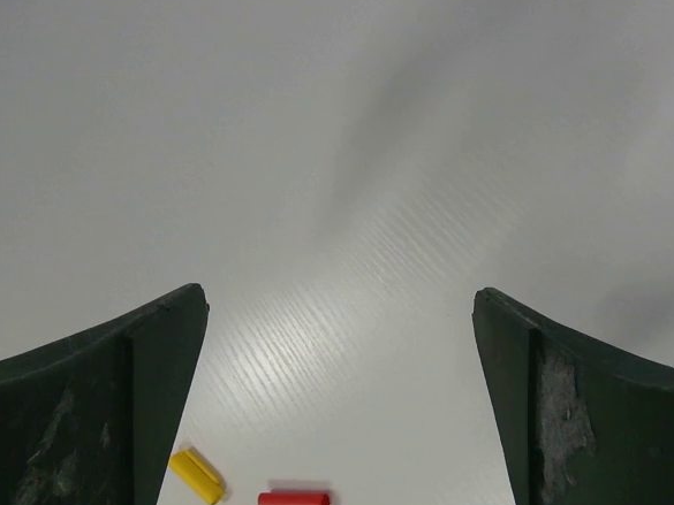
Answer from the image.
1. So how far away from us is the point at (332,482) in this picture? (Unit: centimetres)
approximately 25.6 cm
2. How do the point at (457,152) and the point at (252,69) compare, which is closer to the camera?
the point at (457,152)
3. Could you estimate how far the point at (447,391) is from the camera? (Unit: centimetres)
approximately 23.1 cm
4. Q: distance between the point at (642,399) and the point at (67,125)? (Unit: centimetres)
approximately 43.0 cm
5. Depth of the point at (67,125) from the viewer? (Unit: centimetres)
approximately 37.6 cm
